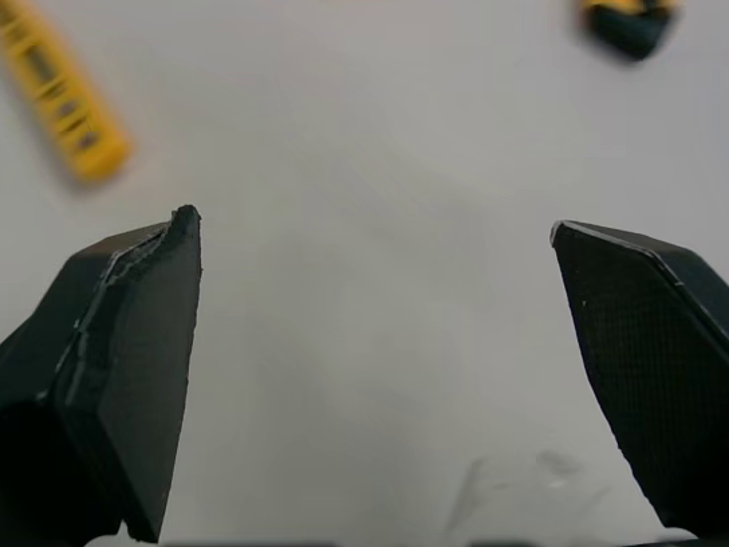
How far away does point 54,71 sit from the point where this was shot (inches)?
7.5
Camera-to-point 639,456 range (inches)?
2.9
Find the depth of point 69,270. Measure in inches.
2.5
Based on this photo, what's the distance between point 28,146 and point 69,270 (inches)?
5.7
I'd like the distance from the camera to point 622,280. Measure in inches.
3.0
distance camera point 16,16
Measure in inches.
7.9
Give the depth of point 681,456 relative to the camera. Measure in inches.
2.6
